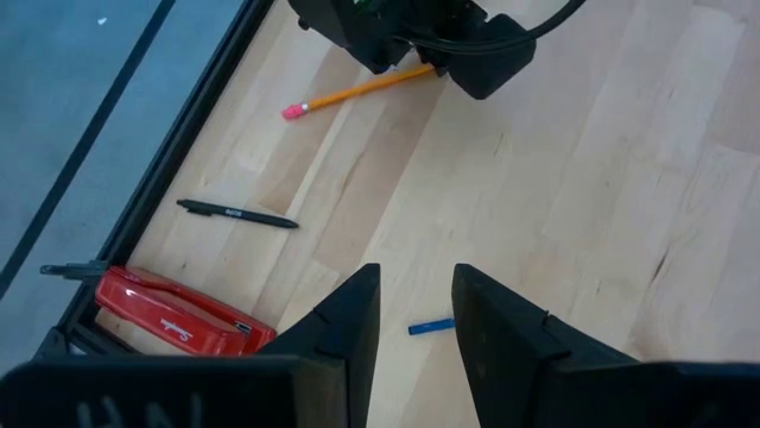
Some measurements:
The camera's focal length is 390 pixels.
Which direction, up or down in its own view, must the hand go to point right at the small blue stick? Down.
Quick one: lateral offset from the jaws to the black pen? 214 millimetres left.
Please tell me how far I should go up or down in the gripper frame to center on the orange-yellow pencil. 21 millimetres up.
The gripper needs to line up with the orange-yellow pencil; what side-to-side move does that take? 106 millimetres left.
Estimate depth: the small blue stick. 343 millimetres.
